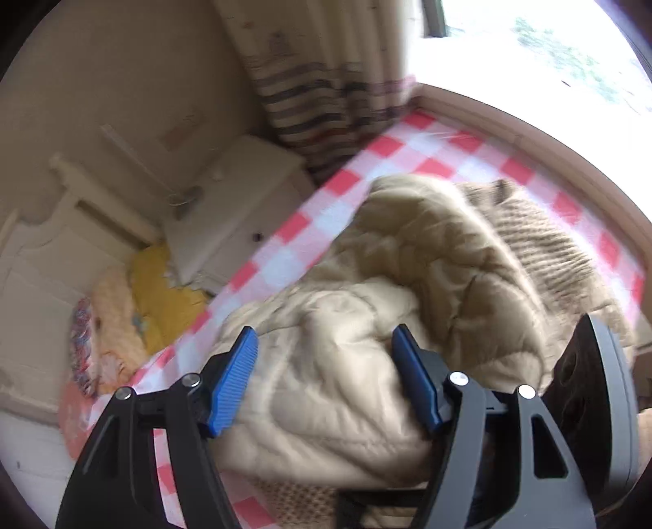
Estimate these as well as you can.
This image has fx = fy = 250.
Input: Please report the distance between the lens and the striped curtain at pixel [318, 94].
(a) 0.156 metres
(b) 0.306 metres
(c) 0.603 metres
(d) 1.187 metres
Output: (c) 0.603 metres
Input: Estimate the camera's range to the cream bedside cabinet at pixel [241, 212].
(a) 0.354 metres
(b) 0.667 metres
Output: (b) 0.667 metres
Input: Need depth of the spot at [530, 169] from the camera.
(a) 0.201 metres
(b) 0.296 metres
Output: (b) 0.296 metres
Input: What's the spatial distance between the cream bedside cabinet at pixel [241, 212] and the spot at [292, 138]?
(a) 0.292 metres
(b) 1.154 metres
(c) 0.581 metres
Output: (a) 0.292 metres
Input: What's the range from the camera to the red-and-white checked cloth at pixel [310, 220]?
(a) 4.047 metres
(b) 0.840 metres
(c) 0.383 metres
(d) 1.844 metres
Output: (c) 0.383 metres
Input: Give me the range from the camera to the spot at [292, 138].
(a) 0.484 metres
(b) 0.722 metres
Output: (b) 0.722 metres
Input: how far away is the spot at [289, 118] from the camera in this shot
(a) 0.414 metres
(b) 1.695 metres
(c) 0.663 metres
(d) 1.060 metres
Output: (c) 0.663 metres
